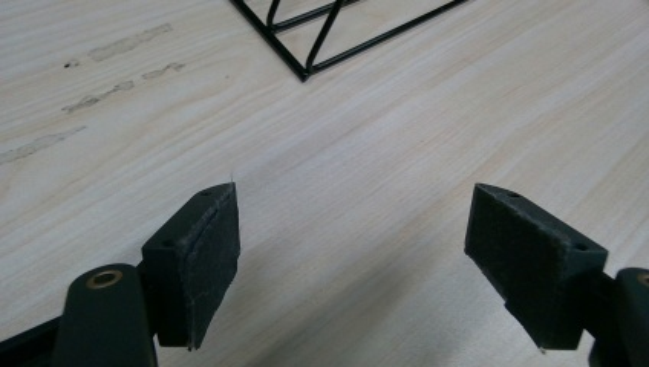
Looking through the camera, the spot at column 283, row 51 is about 16.4cm away.
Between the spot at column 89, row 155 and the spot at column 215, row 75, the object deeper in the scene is the spot at column 215, row 75.
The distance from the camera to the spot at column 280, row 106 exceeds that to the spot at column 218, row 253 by 7.3cm.
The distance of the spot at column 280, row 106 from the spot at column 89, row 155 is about 8.1cm.
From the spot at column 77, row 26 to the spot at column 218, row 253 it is 15.5cm.
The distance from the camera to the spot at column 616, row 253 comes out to 14.0cm.
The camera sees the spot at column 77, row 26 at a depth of 16.0cm.
